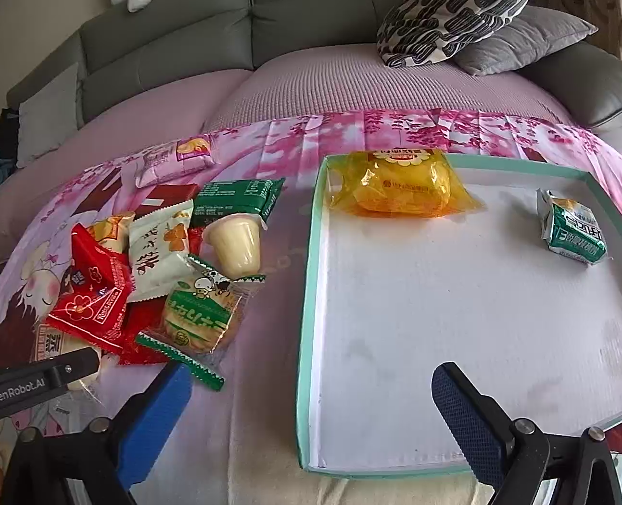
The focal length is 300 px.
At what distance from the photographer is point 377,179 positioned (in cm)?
19.9

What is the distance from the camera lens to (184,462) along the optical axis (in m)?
0.127

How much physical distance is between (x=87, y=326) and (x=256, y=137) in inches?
11.62

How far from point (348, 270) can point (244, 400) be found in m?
0.106

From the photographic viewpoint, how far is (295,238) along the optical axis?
22.7cm

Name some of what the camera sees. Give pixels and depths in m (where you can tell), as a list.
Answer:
- small green packet [573, 231]
- teal-rimmed tray [309, 299]: 0.156 m
- yellow packet [395, 178]: 0.195 m

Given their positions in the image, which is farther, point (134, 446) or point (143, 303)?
point (143, 303)

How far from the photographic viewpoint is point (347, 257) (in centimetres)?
20.5

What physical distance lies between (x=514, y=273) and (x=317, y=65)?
0.558 meters

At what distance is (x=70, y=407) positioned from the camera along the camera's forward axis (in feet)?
0.497

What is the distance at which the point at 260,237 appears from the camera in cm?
23.4

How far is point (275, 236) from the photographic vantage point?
0.232 metres

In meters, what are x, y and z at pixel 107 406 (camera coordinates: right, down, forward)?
(-0.146, 0.106, 0.153)

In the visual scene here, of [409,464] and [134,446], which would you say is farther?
[409,464]

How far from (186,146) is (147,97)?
2.219ft

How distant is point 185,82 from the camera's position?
0.752 meters

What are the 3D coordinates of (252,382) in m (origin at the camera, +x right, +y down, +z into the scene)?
(-0.034, 0.075, 0.158)
